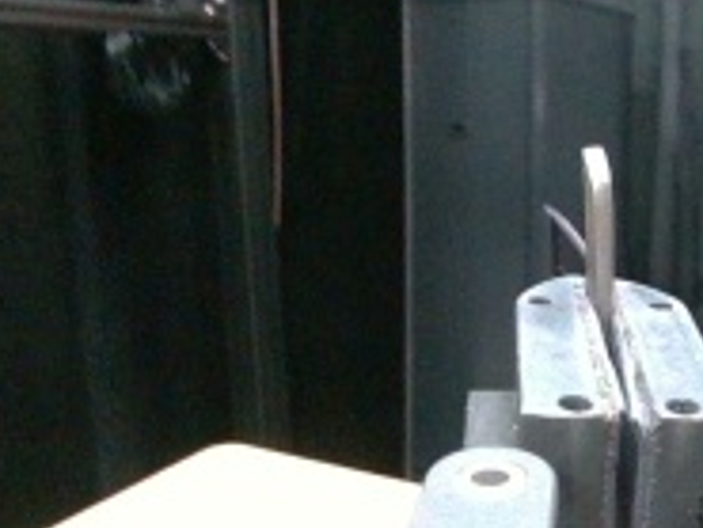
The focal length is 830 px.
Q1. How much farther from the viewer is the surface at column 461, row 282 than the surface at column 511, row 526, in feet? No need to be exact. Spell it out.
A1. Five feet.

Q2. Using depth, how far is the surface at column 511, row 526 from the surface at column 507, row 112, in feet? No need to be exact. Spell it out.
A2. Five feet.

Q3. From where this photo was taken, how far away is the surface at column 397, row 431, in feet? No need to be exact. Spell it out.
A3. Five feet.

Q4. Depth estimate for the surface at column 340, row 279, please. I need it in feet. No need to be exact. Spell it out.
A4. Five feet.

